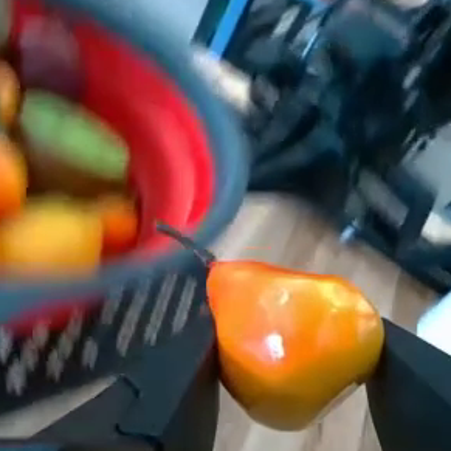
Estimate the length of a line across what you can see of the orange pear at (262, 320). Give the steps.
Physical size ≈ 2.6 cm
Endpoints: (239, 404), (278, 267)
Size in pixels = √((278 - 239)² + (404 - 267)²) = 142 px
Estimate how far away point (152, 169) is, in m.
0.260
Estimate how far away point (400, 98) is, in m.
0.334
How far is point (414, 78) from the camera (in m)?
0.328
